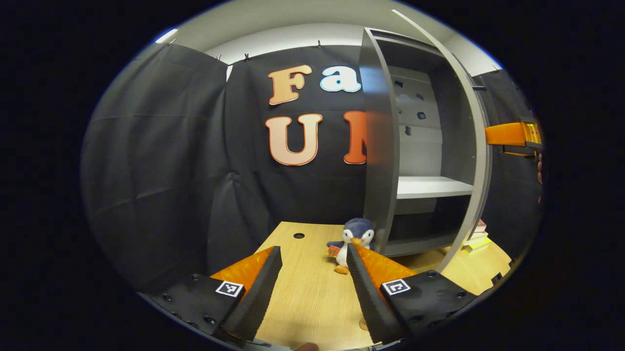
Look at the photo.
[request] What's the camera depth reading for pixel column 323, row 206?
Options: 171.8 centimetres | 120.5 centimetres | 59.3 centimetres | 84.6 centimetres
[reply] 84.6 centimetres
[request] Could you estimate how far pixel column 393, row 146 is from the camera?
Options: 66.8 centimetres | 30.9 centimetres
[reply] 30.9 centimetres
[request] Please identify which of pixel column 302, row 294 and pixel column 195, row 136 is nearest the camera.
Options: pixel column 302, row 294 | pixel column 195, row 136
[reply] pixel column 302, row 294
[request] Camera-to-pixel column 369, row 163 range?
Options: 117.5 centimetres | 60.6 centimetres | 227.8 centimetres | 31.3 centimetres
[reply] 60.6 centimetres
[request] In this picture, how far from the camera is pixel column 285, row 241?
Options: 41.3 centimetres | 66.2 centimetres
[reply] 66.2 centimetres
